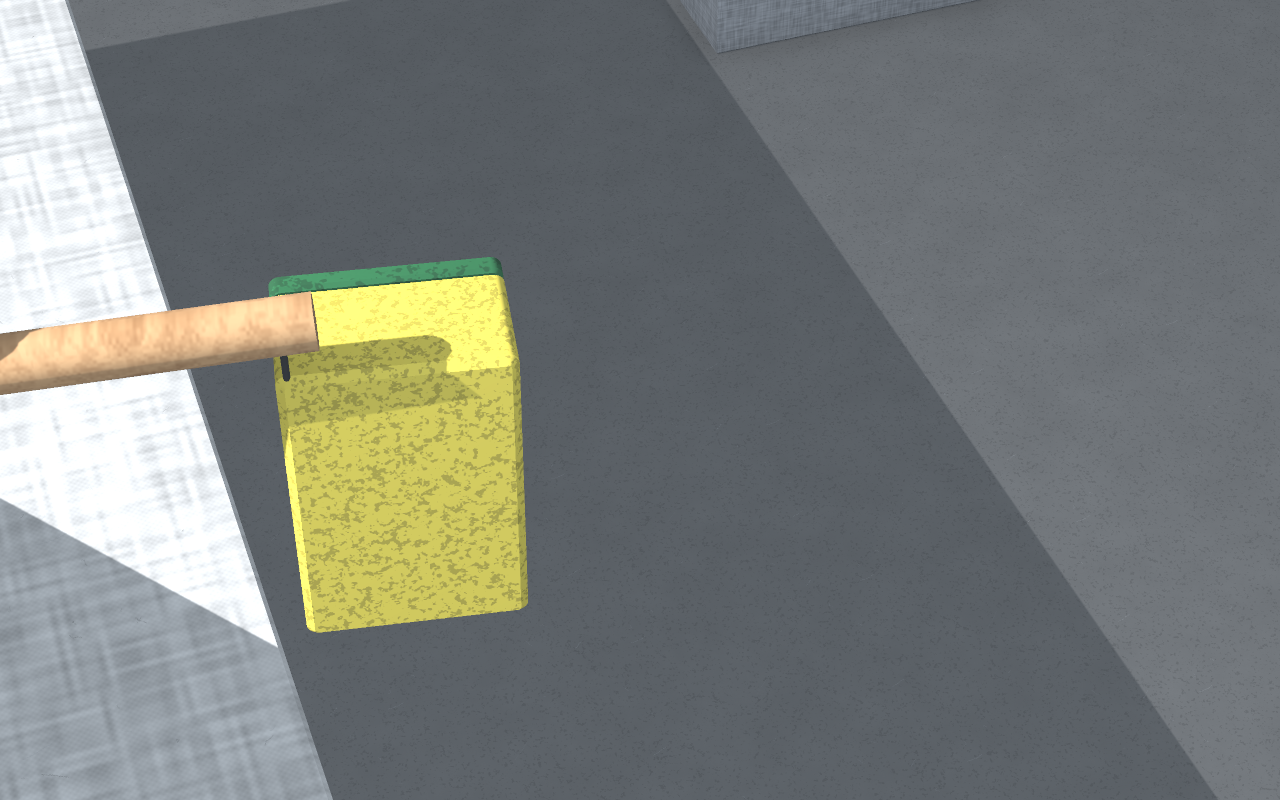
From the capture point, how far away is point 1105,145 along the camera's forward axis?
2487 millimetres

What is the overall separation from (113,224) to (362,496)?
662 millimetres

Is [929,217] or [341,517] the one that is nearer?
[341,517]

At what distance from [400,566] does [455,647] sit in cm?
139.2

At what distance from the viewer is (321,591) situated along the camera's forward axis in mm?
568

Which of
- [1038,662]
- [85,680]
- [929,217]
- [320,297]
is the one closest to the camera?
[320,297]

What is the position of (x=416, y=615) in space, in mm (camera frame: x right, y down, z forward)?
(-57, 55, 580)

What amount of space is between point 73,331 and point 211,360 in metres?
0.031

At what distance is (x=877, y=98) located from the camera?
2553mm

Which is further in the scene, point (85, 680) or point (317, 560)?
point (85, 680)

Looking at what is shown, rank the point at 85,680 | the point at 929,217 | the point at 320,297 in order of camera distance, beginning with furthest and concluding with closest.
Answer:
the point at 929,217 > the point at 85,680 > the point at 320,297

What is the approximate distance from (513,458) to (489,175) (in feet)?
6.292

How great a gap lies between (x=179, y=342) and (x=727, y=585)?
1516mm

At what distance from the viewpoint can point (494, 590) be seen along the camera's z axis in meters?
0.578

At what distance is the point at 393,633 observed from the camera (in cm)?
195.7

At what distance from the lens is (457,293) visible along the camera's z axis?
0.545m

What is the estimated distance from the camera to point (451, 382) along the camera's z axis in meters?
0.529

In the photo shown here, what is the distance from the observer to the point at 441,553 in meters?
0.566

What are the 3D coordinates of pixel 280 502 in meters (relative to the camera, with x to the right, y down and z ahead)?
(-0.328, 0.093, 2.075)

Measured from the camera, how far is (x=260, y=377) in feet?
7.225

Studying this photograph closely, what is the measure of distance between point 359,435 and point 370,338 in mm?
23

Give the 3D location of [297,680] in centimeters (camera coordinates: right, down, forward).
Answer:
(-28.8, 23.6, 191.7)
